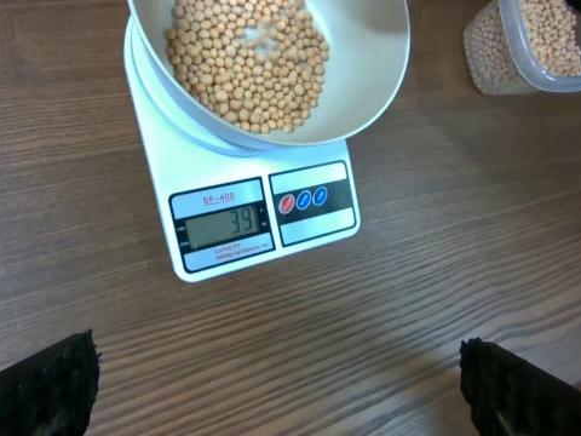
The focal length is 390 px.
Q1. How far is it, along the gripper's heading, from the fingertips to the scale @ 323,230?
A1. 0.203 metres

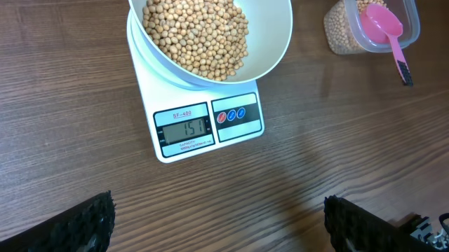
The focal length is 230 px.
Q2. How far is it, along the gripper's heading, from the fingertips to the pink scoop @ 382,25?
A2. 0.332 metres

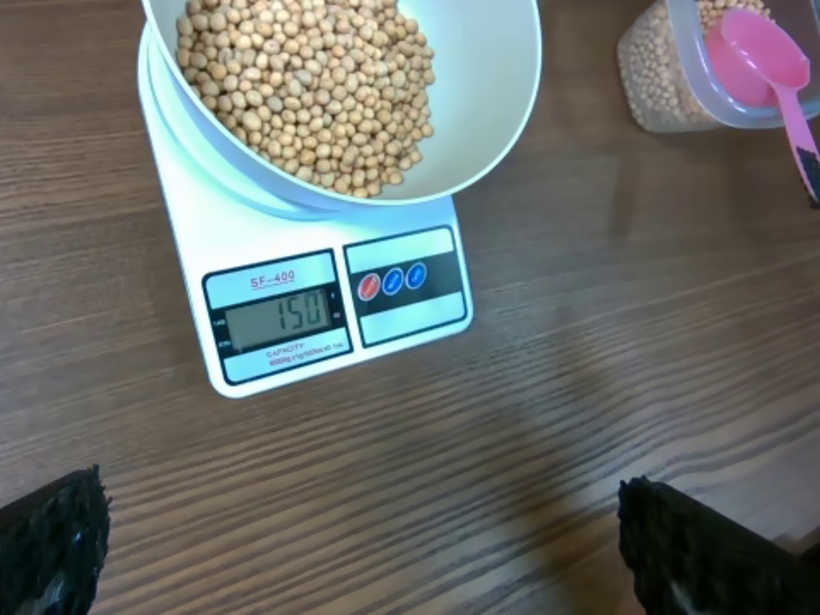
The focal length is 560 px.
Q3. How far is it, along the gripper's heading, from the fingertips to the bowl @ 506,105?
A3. 0.197 metres

